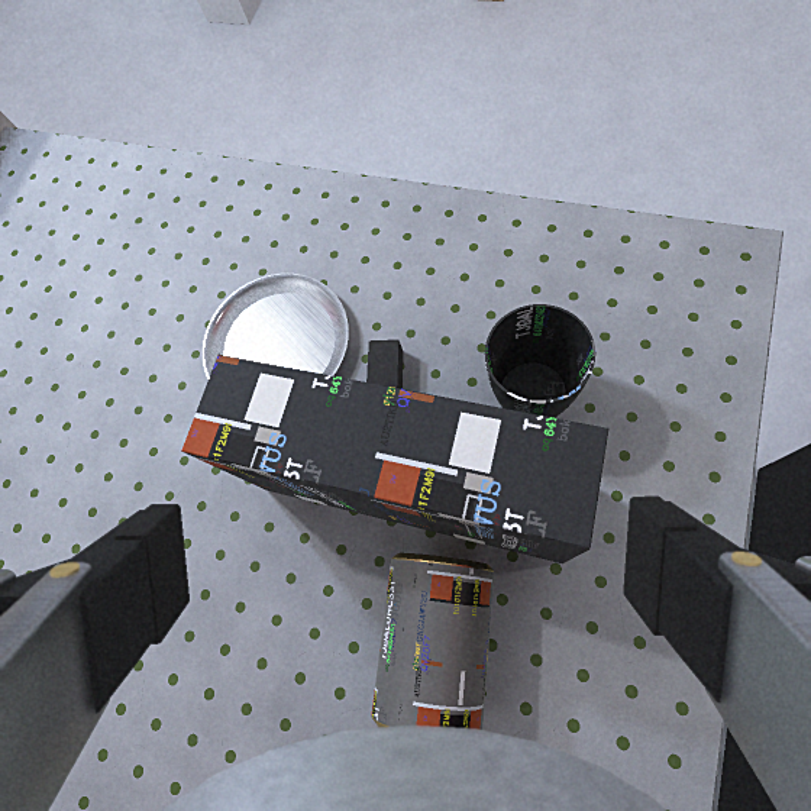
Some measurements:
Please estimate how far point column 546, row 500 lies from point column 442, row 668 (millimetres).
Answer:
131
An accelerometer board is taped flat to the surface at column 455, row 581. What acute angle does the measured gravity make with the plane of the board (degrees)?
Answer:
69
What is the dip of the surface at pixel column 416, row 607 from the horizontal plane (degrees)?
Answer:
17
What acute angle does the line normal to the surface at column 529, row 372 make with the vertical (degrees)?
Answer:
0
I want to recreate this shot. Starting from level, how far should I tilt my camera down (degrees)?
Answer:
69
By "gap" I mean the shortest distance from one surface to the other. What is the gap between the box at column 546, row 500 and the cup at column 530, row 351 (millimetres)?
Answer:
26
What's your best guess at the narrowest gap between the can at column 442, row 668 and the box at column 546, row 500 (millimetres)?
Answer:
16
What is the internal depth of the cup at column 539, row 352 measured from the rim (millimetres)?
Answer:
82
